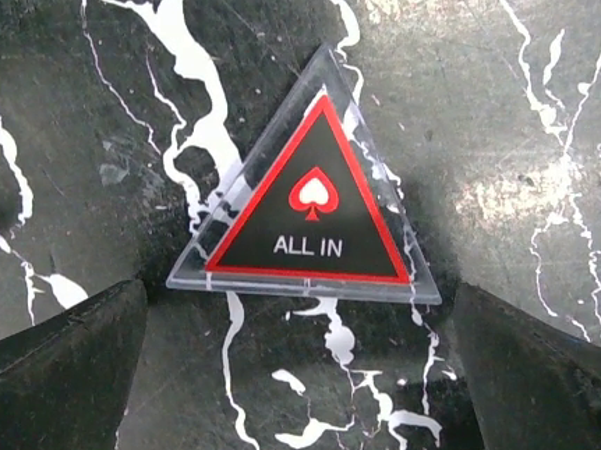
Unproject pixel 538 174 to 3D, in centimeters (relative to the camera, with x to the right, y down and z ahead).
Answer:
(6.2, -1.3, 14.1)

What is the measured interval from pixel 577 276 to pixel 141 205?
0.121 m

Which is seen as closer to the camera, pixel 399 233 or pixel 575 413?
pixel 575 413

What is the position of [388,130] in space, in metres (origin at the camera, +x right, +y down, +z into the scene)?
(0.022, -0.024, 0.137)

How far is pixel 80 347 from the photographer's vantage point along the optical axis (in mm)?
107

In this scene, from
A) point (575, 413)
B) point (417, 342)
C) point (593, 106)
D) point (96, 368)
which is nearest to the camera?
point (575, 413)

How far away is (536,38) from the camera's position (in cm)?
13.0

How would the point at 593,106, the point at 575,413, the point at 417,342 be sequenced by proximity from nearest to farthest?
the point at 575,413 < the point at 593,106 < the point at 417,342

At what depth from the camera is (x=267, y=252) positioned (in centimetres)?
14.1

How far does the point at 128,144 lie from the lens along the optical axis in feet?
0.453

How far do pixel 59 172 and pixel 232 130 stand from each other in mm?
46

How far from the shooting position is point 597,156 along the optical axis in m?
0.140

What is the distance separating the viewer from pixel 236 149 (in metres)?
0.139

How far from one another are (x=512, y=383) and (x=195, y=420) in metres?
0.099

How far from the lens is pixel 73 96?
13.4 centimetres

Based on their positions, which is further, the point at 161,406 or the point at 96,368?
the point at 161,406

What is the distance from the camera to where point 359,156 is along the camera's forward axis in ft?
0.453

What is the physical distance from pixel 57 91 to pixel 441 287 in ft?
0.368

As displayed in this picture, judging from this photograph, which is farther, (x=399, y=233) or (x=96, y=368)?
(x=399, y=233)

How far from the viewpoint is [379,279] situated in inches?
5.74

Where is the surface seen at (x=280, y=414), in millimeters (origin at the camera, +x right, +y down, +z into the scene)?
(-6, 58, 165)

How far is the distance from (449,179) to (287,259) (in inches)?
1.85

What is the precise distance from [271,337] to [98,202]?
0.198ft
